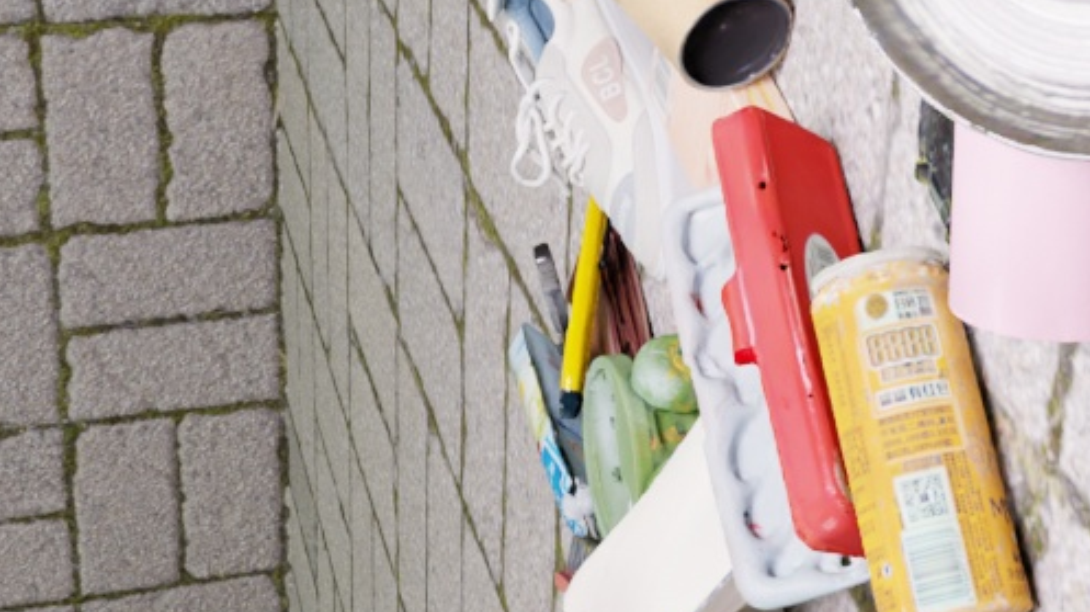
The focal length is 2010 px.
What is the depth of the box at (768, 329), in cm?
87.9
